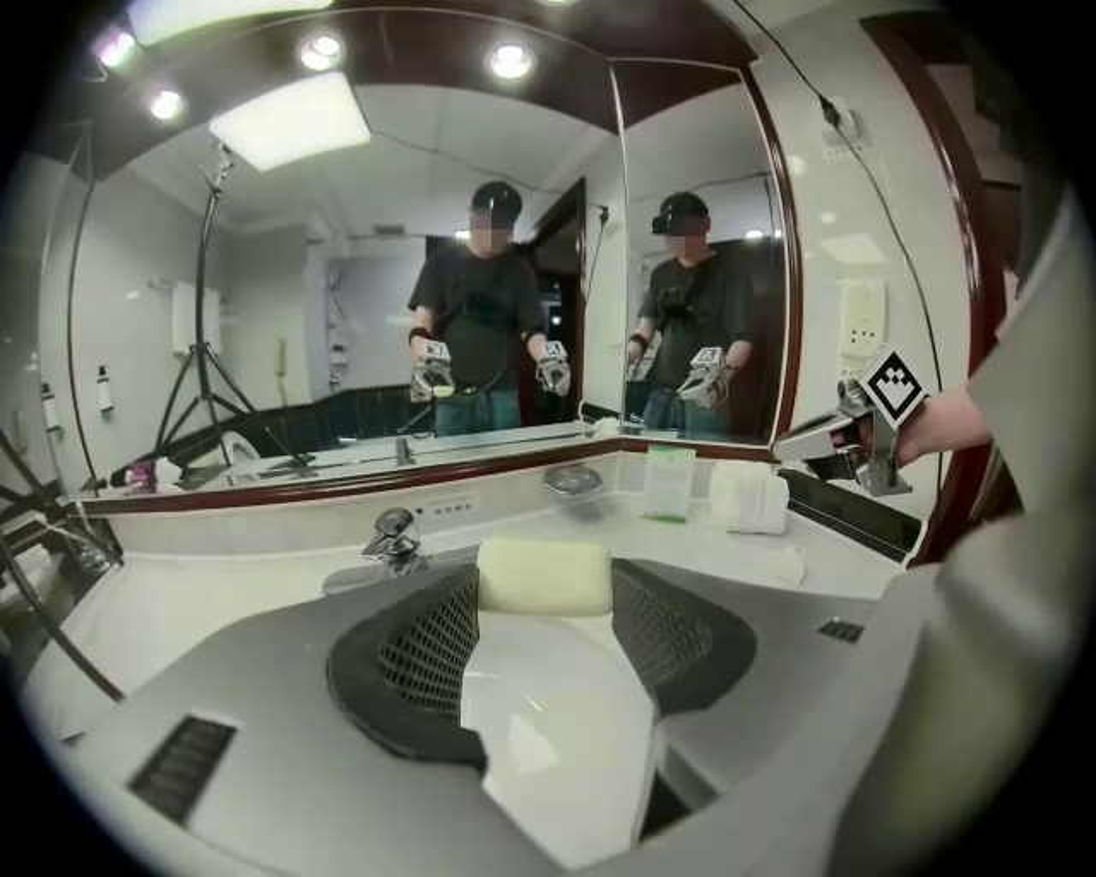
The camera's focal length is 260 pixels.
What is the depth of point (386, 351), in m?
1.991
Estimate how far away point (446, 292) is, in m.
0.863
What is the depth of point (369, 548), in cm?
21.9
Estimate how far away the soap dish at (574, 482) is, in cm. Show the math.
Actual size ≈ 10.5 cm
Opposite edges: (545, 483), (600, 476)
Apparent size = √((600 − 545)² + (483 − 476)²) = 55 px
Depth = focal length × actual size / apparent size = 260 × 10.5 / 55 = 49.6 cm
